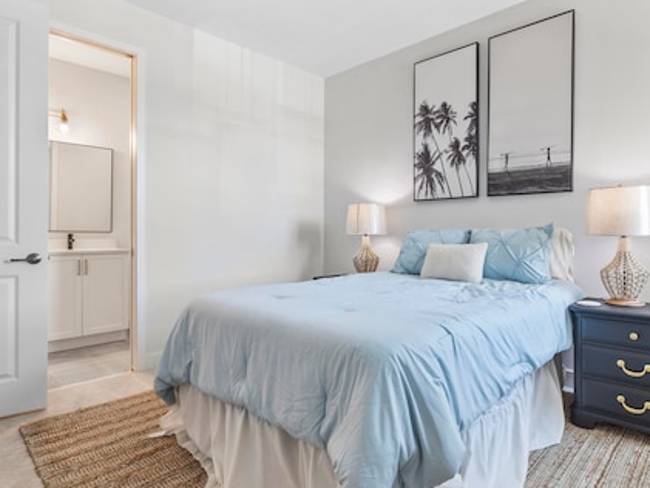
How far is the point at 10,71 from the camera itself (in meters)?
2.73

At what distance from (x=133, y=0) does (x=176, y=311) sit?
2.36 m

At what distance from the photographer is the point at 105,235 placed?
4.72m

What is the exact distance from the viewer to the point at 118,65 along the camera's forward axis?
174 inches

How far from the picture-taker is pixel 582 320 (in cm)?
207

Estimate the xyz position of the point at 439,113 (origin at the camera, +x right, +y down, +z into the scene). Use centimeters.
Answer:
(97, -109, 341)

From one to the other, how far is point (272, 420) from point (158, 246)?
94.1 inches

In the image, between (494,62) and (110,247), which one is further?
(110,247)

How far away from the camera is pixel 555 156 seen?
8.81ft

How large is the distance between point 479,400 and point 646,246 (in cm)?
171

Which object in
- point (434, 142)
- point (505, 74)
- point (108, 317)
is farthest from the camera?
point (108, 317)

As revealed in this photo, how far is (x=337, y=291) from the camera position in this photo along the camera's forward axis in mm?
2239

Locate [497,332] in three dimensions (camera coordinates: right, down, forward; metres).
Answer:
(0.69, 0.35, 1.60)

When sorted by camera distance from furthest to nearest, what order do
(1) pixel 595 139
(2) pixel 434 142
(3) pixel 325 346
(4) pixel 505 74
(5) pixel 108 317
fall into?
(5) pixel 108 317 > (2) pixel 434 142 > (4) pixel 505 74 > (1) pixel 595 139 > (3) pixel 325 346

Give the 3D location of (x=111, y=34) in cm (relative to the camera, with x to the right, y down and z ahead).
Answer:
(-149, -151, 330)

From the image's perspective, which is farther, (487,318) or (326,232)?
(326,232)

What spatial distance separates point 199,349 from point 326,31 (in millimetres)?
2782

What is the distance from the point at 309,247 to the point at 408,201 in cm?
127

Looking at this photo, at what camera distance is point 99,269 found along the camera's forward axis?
431cm

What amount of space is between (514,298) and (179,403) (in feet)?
5.66

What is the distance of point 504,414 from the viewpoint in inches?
65.2

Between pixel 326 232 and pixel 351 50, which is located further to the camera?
pixel 326 232

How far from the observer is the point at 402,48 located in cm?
374
